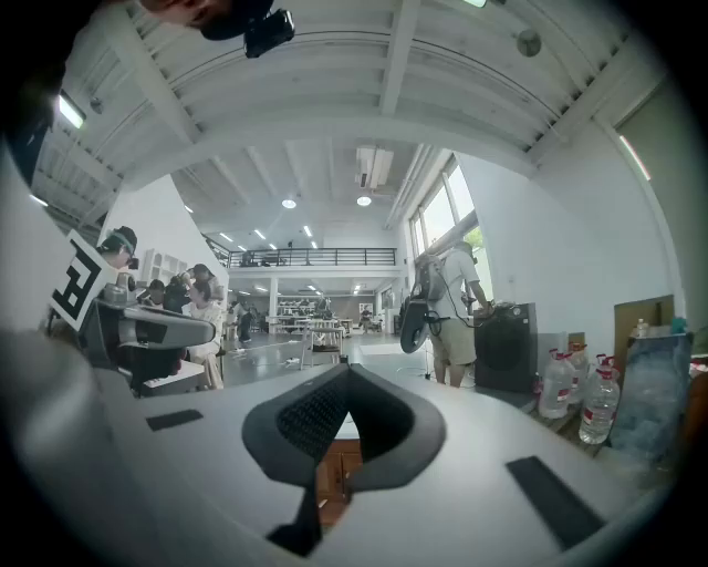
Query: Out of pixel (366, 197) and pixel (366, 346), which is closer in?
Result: pixel (366, 346)
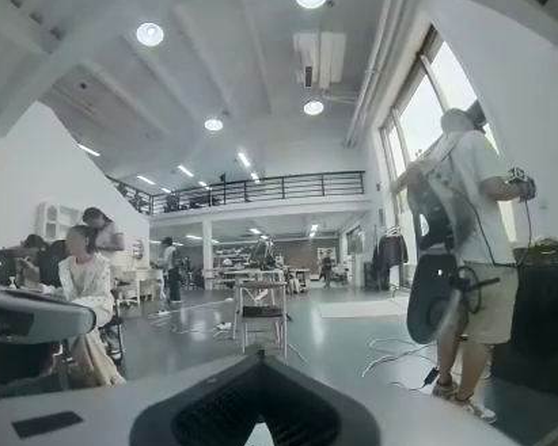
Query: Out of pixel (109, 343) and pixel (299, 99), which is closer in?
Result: pixel (109, 343)
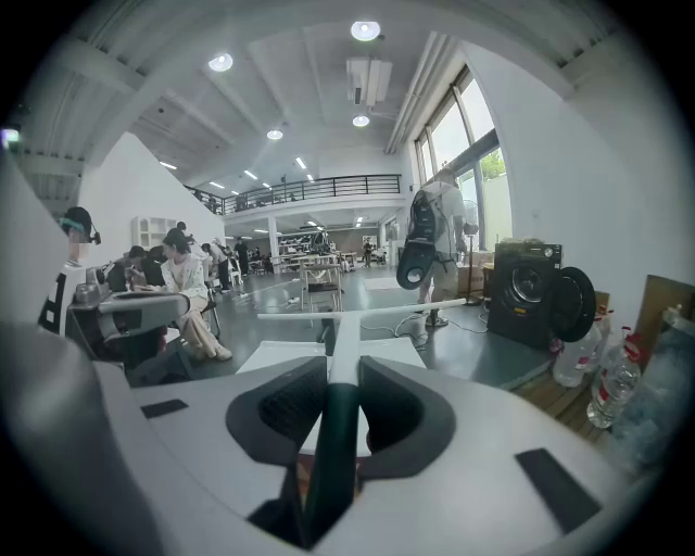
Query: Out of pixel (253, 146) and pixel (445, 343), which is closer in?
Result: pixel (445, 343)
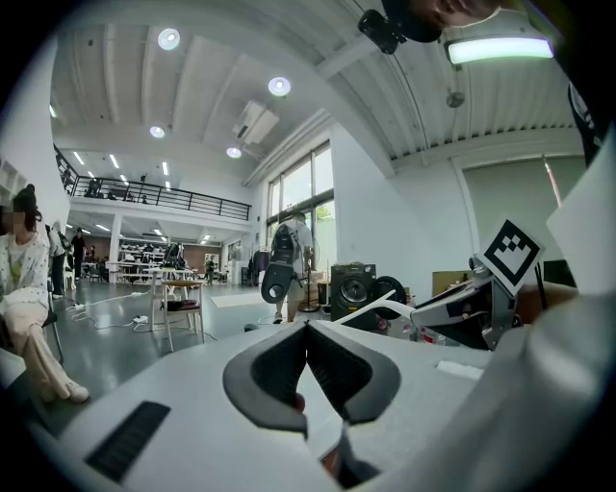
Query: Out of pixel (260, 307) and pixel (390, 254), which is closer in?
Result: pixel (390, 254)
